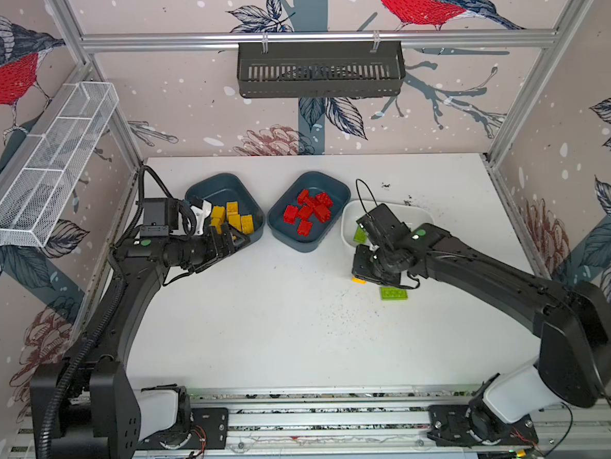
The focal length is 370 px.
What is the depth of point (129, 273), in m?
0.544
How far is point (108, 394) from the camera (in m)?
0.402
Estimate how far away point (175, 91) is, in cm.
110.9
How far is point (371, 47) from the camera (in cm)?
95.2
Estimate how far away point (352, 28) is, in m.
0.976
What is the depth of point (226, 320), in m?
0.894
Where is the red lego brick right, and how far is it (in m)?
(322, 210), 1.078 m
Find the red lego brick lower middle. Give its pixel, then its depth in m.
(321, 198), 1.112 m
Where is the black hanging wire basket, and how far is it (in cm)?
(265, 69), 97.4 cm
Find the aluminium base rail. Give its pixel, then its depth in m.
(382, 430), 0.754 m
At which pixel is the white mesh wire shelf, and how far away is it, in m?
(51, 161), 0.810 m
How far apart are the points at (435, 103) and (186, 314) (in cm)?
92.9
